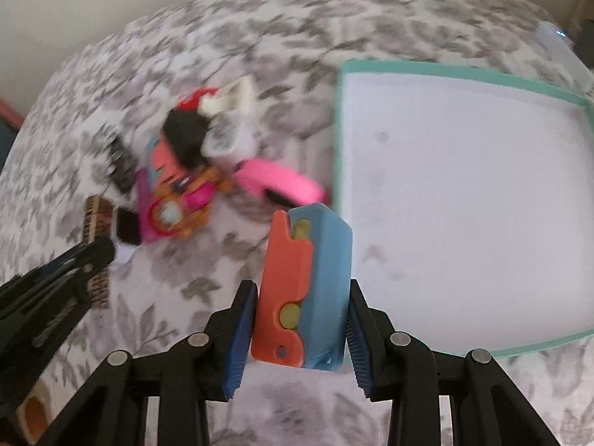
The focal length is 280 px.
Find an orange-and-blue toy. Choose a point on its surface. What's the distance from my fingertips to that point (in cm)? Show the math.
Where the fingertips would meet: pixel (297, 290), depth ≈ 12.9 cm
Orange-and-blue toy: pixel (301, 314), depth ≈ 9.6 cm
Forward = object depth − fingertip depth = 9.6 − 12.9 = -3.3 cm
Right of the fingertips ≈ 0.1 cm
Down from the fingertips ≈ 0.0 cm
Straight-line distance = √(forward² + right² + down²) = √((-3.3)² + 0.1² + 0.0²) = 3.3 cm
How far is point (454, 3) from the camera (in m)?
0.26
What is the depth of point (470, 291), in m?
0.16
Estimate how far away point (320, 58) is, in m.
0.25
